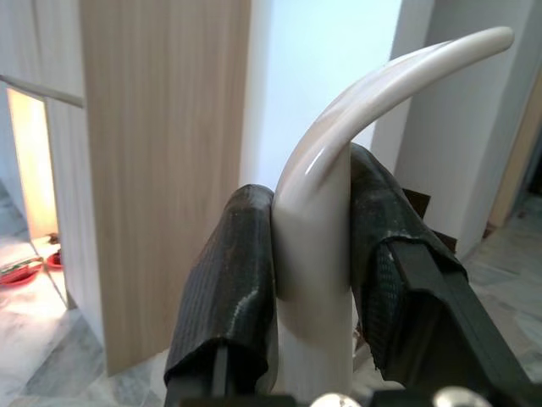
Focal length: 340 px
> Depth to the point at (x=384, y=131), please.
Estimated at 73.8 cm.
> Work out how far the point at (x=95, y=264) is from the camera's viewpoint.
Somewhere near 87.4 cm.
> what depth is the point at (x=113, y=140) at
Roughly 78.9 cm.
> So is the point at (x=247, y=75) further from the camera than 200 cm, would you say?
no
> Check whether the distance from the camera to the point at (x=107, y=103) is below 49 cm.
no
